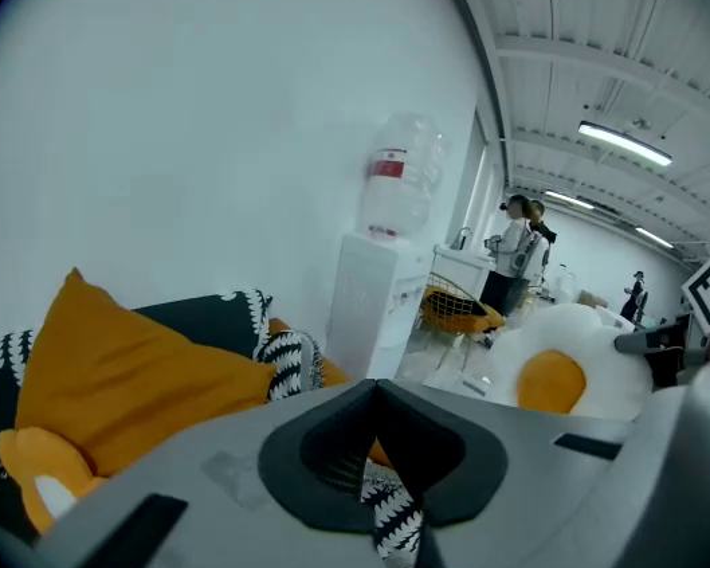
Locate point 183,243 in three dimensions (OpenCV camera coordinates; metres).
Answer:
(-0.409, -0.094, 0.400)

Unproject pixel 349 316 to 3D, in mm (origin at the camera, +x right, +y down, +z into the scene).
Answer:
(-22, 132, 818)

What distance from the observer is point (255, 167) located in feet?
1.50

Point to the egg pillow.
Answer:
[560,368]

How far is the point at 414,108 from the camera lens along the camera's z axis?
2.515 feet

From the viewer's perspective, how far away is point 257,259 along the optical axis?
56.5cm

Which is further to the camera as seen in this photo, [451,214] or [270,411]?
[451,214]

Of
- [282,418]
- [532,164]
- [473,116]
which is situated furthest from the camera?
[532,164]

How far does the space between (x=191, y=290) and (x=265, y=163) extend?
382 mm

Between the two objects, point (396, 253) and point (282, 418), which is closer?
point (282, 418)

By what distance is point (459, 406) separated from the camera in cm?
7.3

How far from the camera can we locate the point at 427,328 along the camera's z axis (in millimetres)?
1837

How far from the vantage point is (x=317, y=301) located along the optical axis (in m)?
0.81

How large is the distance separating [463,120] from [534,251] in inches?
48.12

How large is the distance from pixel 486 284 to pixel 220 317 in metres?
2.05

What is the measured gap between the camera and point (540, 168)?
2.78 meters

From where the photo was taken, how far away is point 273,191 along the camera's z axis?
20.51 inches

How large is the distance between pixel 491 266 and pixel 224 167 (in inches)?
64.73

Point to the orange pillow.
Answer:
(124, 368)
